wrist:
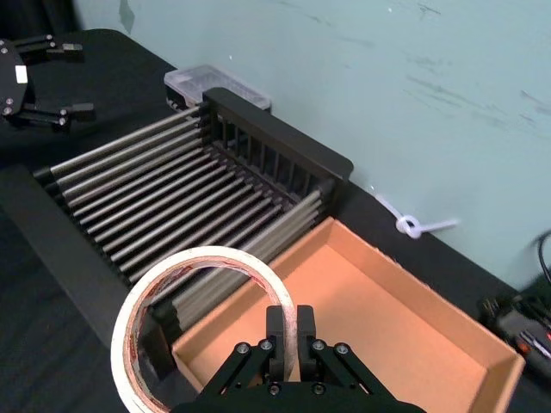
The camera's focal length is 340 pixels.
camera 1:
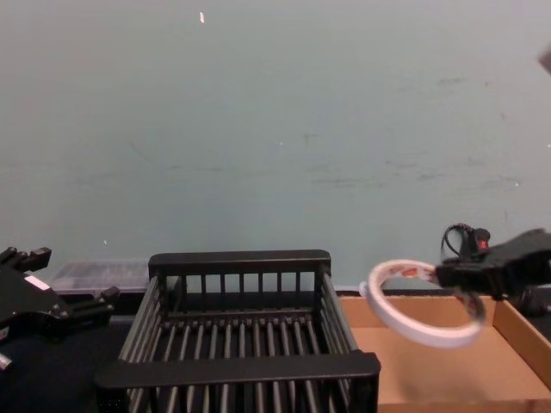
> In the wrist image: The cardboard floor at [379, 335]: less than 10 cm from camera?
No
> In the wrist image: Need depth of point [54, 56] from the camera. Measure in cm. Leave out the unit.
34.9
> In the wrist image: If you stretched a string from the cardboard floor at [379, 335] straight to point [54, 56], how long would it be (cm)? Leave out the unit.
43.0
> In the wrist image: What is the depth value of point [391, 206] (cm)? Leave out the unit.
42.7
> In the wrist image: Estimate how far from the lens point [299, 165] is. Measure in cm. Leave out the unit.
36.5
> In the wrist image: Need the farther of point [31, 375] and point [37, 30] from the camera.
point [37, 30]
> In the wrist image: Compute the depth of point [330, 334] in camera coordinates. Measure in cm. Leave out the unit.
31.0
